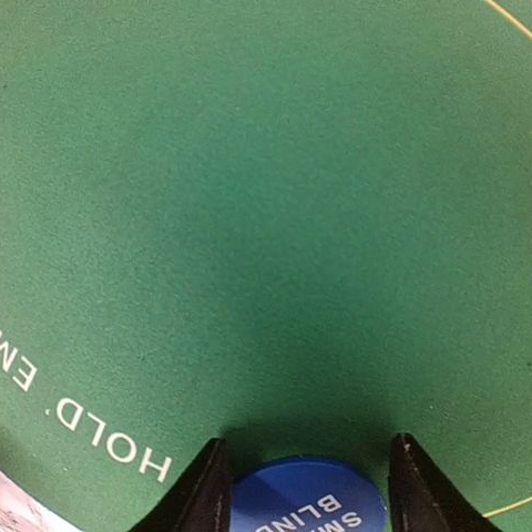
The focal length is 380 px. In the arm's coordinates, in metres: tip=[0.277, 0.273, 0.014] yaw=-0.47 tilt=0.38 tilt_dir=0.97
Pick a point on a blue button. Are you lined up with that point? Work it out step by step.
Blue button: at (295, 493)
Going straight down, the gripper lands at: (310, 456)
Error right in the image ≈ -0.004 m
Error up in the image ≈ -0.011 m
Image right, in the arm's axes = (cos(yaw), sin(yaw)) = (cos(-0.47), sin(-0.47)) = (0.892, -0.453)
Image up, in the arm's axes = (-sin(yaw), cos(yaw)) = (0.453, 0.892)
Move = error right × image right + error up × image up = -0.004 × (0.892, -0.453) + (-0.011) × (0.453, 0.892) = (-0.009, -0.008) m
Target = tip + move = (0.277, 0.273) + (-0.009, -0.008) = (0.268, 0.265) m
Length of the move = √((-0.009)² + (-0.008)²) = 0.012 m
Lined up (within 0.02 m)? 0.012 < 0.02, so yes
